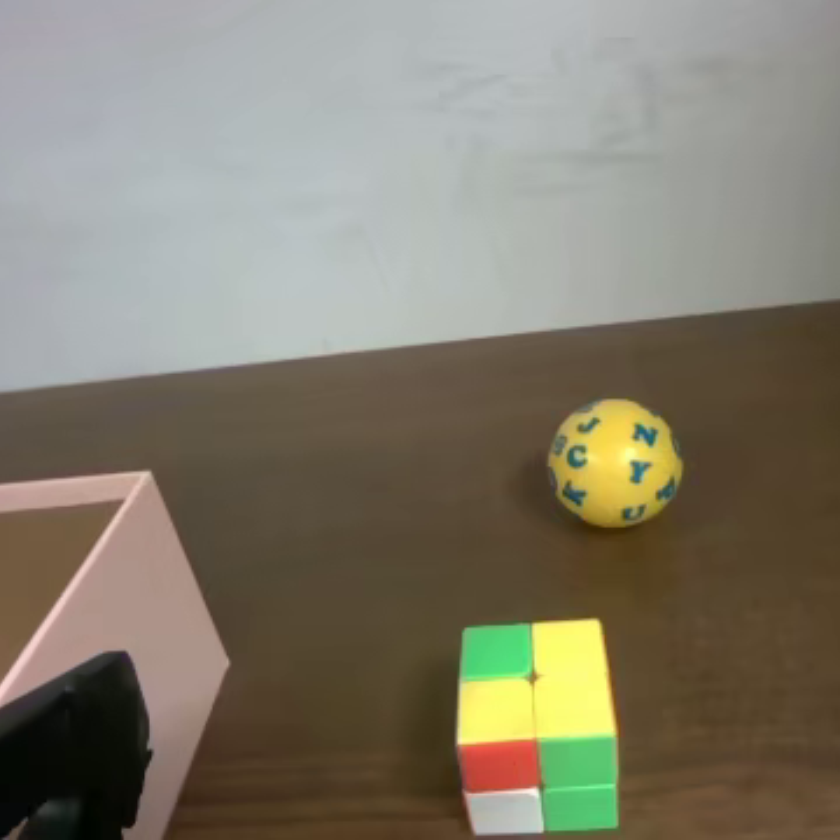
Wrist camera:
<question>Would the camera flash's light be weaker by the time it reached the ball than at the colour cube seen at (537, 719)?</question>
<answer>yes</answer>
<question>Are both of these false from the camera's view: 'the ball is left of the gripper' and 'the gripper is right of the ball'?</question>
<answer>yes</answer>
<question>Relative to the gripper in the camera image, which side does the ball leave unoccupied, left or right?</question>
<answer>left</answer>
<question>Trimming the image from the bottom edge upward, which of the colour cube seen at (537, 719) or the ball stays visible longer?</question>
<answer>the ball</answer>
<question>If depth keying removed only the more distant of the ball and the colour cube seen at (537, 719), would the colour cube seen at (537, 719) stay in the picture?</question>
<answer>yes</answer>
